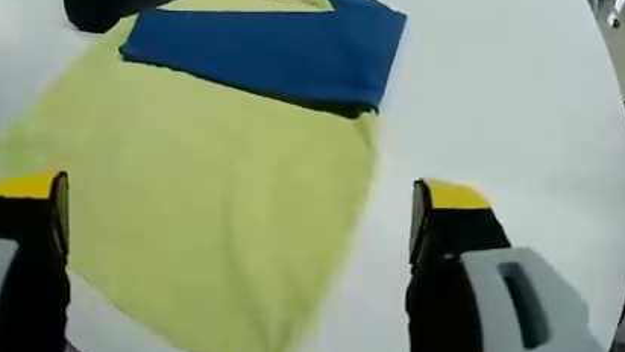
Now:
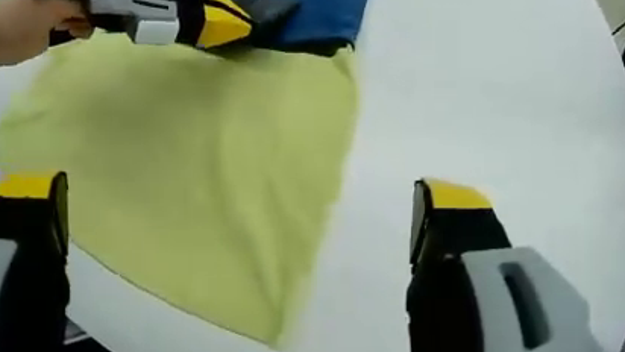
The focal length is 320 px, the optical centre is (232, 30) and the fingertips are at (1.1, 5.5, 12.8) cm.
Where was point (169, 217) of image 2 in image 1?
[174, 258]
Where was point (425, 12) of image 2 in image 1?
[448, 75]
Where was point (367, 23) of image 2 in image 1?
[391, 84]
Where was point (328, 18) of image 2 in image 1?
[353, 77]
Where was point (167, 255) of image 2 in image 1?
[170, 295]
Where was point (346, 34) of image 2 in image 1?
[371, 97]
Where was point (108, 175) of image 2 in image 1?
[114, 207]
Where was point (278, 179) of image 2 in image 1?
[287, 235]
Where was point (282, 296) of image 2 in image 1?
[279, 345]
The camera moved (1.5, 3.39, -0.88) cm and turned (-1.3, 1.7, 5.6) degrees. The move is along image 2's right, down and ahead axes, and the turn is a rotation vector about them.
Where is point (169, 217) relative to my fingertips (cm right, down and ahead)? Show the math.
Match in image 1: (174, 258)
Lens distortion: too large to triangulate
Depth by eye ~ 19.8 cm
Right of the camera ~ -4.5 cm
Down from the camera ~ 13.4 cm
Offset = (right, down, depth) - fingertips = (-4.5, 13.4, 19.8) - (1.1, 5.5, 12.8) = (-5.6, 7.9, 7.0) cm
Would the fingertips close on that exact spot? no
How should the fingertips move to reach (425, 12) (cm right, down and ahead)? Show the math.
Match in image 1: (448, 75)
Lens distortion: too large to triangulate
Depth by eye ~ 28.5 cm
Right of the camera ~ 19.7 cm
Down from the camera ~ -1.9 cm
Offset = (right, down, depth) - fingertips = (19.7, -1.9, 28.5) - (1.1, 5.5, 12.8) = (18.6, -7.4, 15.7) cm
Would the fingertips close on that exact spot? no
